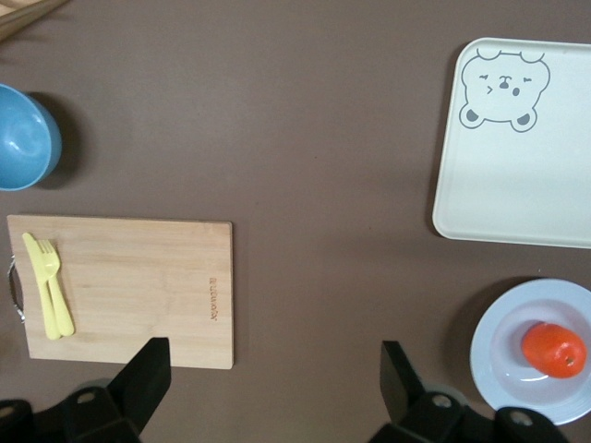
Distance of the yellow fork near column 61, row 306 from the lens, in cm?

54.3 cm

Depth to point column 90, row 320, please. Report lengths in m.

0.555 m

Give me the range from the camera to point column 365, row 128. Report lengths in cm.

49.1 cm

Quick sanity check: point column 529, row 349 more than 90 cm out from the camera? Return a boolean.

false

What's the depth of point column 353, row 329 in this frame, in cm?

56.0 cm

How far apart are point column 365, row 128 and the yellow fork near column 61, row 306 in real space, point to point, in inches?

20.7 in

